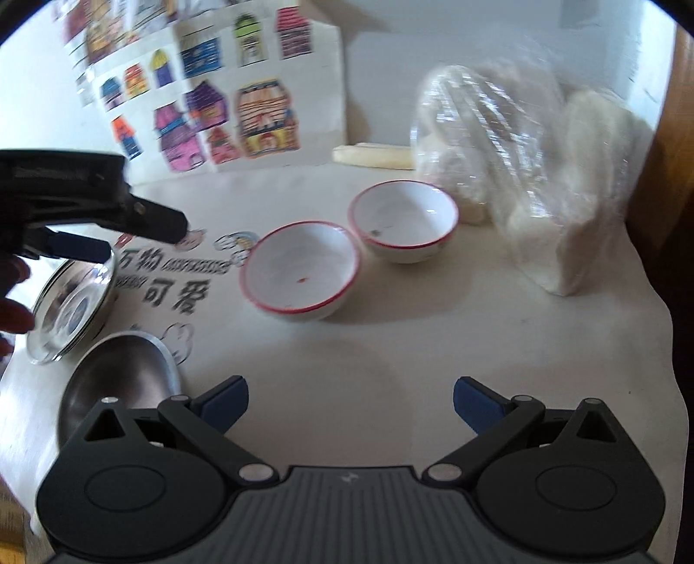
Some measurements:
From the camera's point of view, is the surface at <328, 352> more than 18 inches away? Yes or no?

no

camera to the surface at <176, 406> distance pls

7.7 centimeters

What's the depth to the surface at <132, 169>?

39.9 centimeters

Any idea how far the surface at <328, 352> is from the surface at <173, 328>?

14.2 centimeters

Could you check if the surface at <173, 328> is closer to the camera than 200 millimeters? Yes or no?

no

